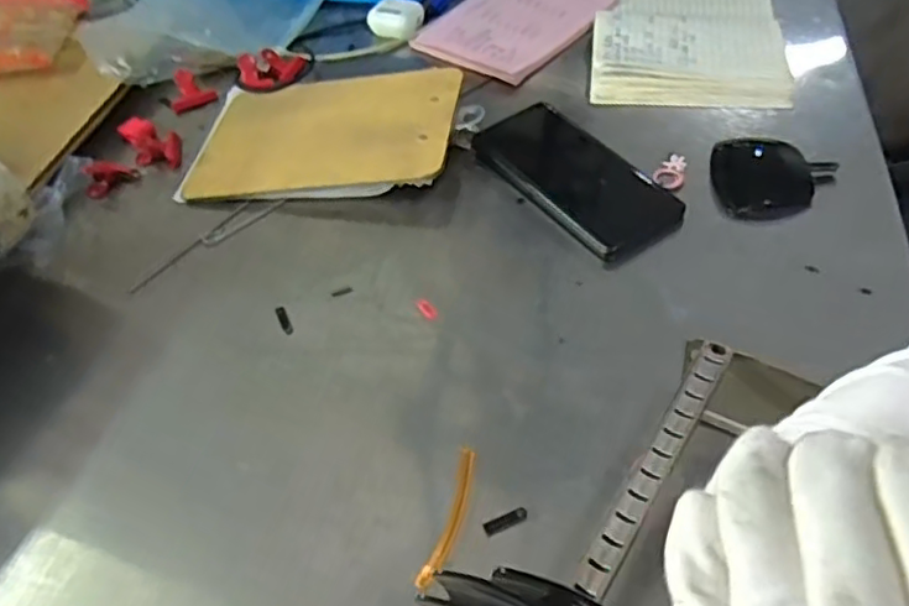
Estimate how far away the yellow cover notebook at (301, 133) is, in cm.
61.5
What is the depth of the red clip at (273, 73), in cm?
69.4
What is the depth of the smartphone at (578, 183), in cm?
58.0
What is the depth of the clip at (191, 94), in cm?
68.6
